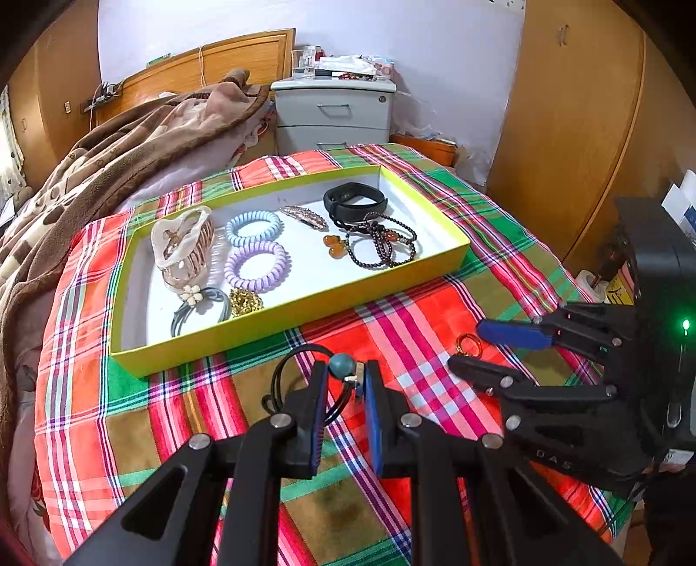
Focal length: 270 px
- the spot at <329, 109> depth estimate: 717 mm.
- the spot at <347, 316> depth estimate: 187 mm.
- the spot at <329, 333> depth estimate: 178 mm.
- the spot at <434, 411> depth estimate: 148 mm.
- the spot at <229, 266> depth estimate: 201 mm.
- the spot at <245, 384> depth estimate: 151 mm.
